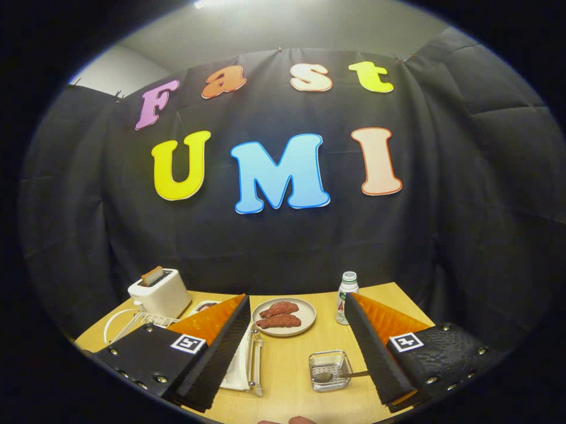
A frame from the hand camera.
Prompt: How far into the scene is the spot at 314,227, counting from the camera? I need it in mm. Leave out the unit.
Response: 669

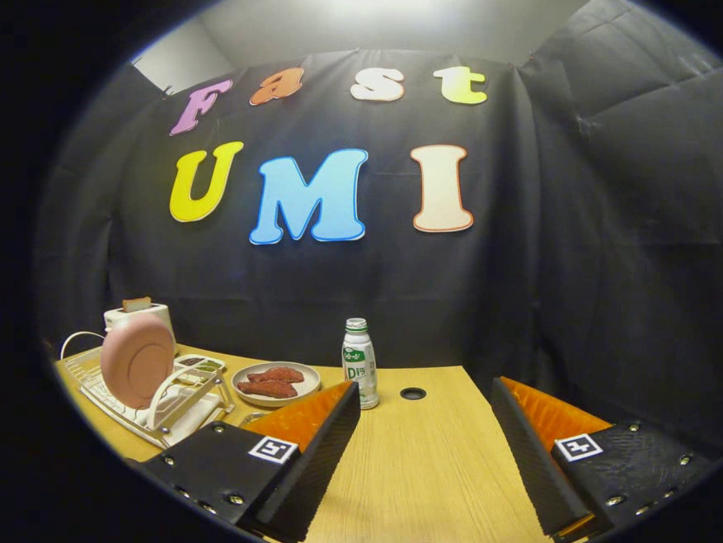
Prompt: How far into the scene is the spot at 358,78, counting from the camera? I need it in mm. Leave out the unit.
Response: 721

